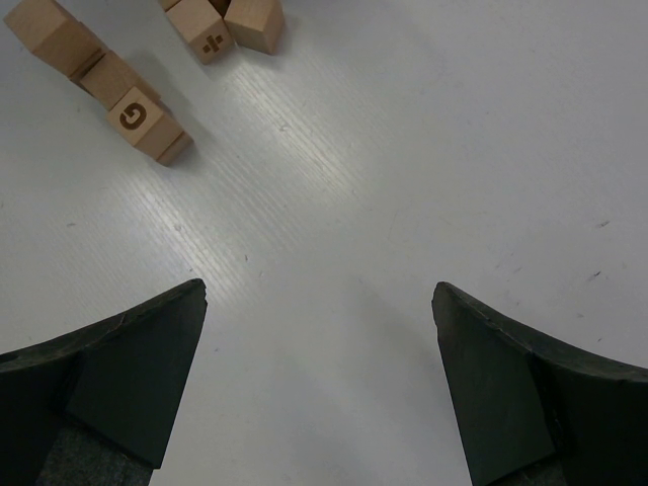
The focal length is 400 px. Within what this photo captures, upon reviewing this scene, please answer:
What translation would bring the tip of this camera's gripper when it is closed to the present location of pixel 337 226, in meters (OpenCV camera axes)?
(0.009, -0.029, 0.134)

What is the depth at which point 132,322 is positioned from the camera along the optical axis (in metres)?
0.100

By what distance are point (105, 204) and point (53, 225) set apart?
44mm

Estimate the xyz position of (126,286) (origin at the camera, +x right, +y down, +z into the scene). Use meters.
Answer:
(-0.151, 0.033, 0.289)

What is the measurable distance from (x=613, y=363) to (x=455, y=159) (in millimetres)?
223

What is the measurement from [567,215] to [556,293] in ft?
0.179

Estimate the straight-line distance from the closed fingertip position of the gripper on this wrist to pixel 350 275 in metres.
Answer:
0.132

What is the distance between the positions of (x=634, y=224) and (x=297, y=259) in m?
0.234

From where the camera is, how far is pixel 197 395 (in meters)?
0.279

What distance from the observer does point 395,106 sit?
0.946 ft

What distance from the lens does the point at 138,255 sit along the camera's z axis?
0.953ft

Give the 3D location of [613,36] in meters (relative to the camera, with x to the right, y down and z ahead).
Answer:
(0.202, -0.147, 0.283)

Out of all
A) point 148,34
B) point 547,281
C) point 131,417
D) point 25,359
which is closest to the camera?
point 25,359

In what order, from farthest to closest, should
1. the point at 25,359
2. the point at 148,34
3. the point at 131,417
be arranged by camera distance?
1. the point at 148,34
2. the point at 131,417
3. the point at 25,359

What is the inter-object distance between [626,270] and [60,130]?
0.425 metres

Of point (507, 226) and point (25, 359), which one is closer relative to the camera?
point (25, 359)

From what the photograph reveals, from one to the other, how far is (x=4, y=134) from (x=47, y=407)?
333mm

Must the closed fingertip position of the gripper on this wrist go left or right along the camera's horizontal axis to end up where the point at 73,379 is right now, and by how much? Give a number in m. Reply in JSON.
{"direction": "left", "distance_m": 0.044}

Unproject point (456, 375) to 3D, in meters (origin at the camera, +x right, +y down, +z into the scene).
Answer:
(0.038, 0.041, 0.122)

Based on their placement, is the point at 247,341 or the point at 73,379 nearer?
the point at 73,379

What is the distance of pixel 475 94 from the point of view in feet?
0.937

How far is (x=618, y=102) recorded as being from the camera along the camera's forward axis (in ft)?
0.914

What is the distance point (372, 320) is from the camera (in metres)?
0.276

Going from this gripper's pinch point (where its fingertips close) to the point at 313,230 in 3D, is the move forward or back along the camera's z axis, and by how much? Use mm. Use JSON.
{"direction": "forward", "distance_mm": 135}

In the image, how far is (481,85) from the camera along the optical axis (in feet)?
0.938

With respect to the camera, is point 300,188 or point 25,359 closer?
point 25,359

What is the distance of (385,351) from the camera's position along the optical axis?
0.896 feet
